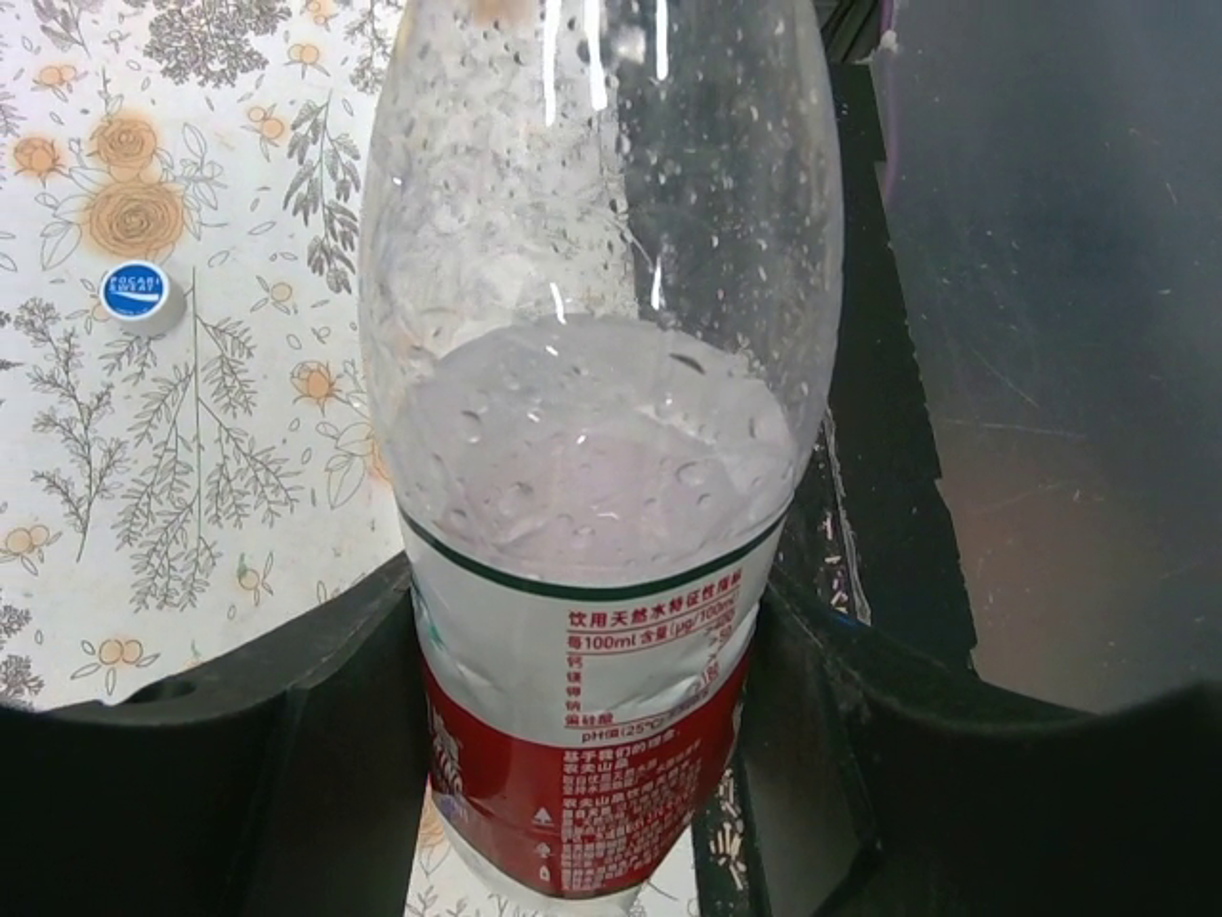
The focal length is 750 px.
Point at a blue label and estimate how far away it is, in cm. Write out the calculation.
Position in the image: (134, 291)
Edge pixels: (104, 290), (165, 290)
Apparent span = 165 - 104 = 61 px
True span ≈ 2.5 cm
Distance from the camera = focal length * true span / apparent span = 750 * 2.5 / 61 = 30.7 cm
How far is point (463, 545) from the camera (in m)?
0.081
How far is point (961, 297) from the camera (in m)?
0.394
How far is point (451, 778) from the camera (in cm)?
11.4
